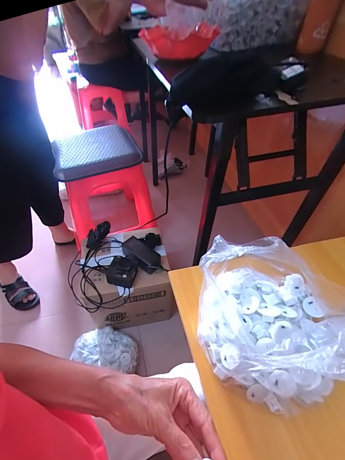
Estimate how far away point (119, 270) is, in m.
0.692
